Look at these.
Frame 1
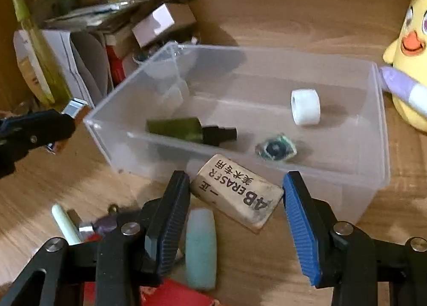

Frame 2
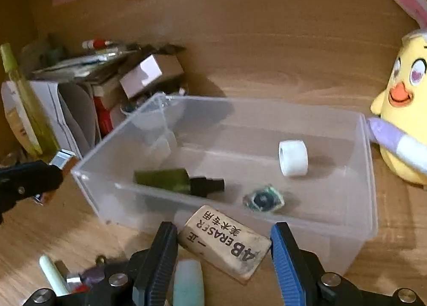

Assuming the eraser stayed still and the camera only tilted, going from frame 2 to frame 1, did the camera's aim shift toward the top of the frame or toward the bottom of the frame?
toward the bottom of the frame

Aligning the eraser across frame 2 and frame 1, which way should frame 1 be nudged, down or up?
down

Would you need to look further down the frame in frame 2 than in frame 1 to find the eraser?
yes

